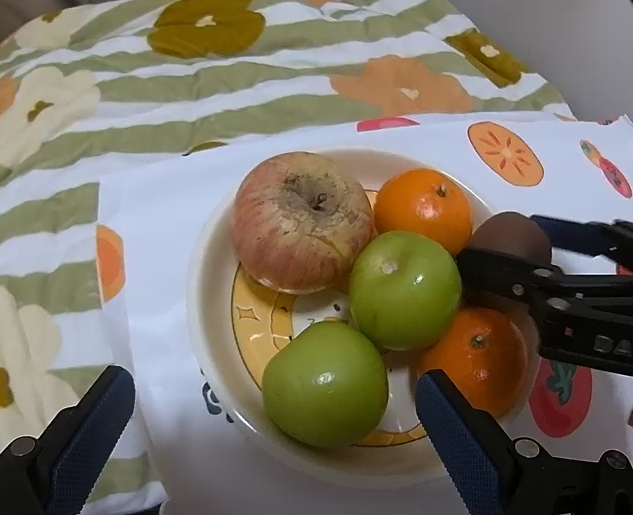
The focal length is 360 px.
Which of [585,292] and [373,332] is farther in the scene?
[373,332]

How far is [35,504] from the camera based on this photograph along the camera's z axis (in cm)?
4.1

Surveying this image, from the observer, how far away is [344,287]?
20.8cm

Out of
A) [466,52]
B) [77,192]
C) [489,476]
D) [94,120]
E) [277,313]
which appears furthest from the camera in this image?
[466,52]

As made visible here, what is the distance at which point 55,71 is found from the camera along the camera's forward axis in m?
0.551

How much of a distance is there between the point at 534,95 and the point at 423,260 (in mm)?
786

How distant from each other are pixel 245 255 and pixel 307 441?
8.7 centimetres

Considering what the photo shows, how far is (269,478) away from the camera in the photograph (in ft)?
0.511

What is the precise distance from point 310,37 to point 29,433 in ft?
2.682

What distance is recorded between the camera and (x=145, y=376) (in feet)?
0.562

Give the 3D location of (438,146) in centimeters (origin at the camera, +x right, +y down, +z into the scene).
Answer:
(10.8, -9.6, 29.6)

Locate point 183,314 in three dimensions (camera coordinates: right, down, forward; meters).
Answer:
(-0.074, 0.032, 0.194)

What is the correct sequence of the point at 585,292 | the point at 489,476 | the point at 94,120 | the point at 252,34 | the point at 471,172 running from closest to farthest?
1. the point at 489,476
2. the point at 585,292
3. the point at 471,172
4. the point at 94,120
5. the point at 252,34

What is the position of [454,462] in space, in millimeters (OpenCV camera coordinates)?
(39, 55, 83)

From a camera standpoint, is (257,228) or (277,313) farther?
(277,313)

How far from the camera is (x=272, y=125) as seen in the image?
549 mm

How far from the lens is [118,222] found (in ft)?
0.728

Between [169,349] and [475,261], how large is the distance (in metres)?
0.166

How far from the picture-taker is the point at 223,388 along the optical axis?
0.147 m

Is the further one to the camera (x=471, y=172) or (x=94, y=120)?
(x=94, y=120)

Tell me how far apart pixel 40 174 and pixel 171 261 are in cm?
45.7

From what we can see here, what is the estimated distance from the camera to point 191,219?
0.229 metres

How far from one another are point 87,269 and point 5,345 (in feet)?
0.523
